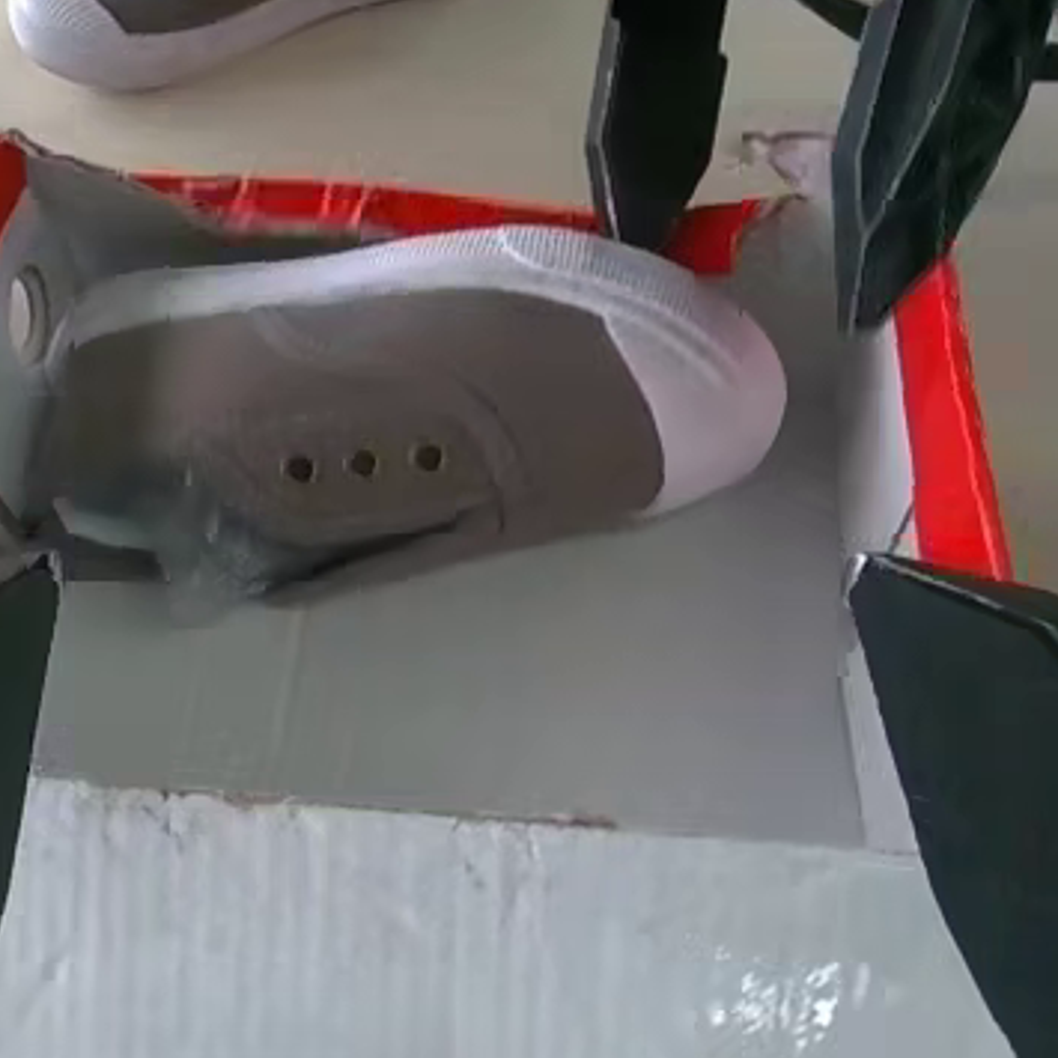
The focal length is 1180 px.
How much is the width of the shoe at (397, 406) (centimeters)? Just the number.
7.4
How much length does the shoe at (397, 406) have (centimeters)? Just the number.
16.1
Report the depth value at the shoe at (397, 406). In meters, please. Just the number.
0.243
